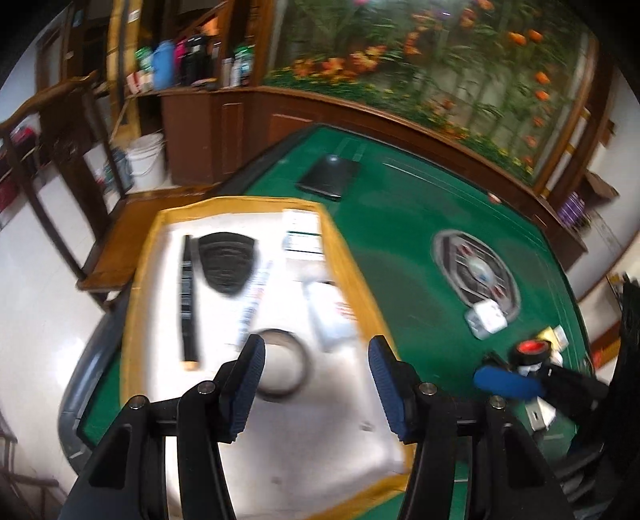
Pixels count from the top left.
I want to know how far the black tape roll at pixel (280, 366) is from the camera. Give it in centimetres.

From where the picture was taken, the black tape roll at pixel (280, 366) is about 19.1 cm away.

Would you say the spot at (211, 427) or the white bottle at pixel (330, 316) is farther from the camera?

As for the spot at (211, 427) and the white bottle at pixel (330, 316), the farther away is the white bottle at pixel (330, 316).

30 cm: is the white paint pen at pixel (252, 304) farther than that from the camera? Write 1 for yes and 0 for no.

0

